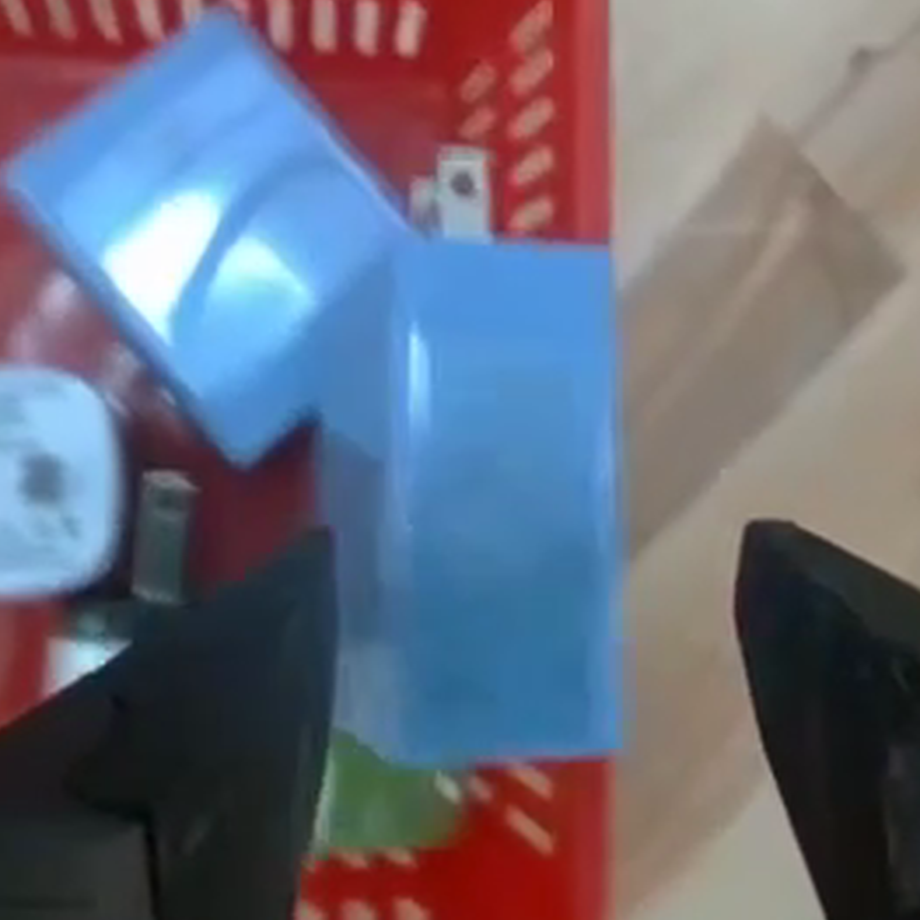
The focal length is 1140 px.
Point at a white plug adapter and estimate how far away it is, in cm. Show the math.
Location: (8, 484)
Edge pixels: (8, 362), (8, 599)
Span in the image = 599 - 362 = 237 px
Actual span: about 3.2 cm
Distance from the camera = focal length * actual span / span in the image = 1140 * 3.2 / 237 = 15.4 cm
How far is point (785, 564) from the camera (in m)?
0.095
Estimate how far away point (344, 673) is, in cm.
13.0
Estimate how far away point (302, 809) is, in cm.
8.9
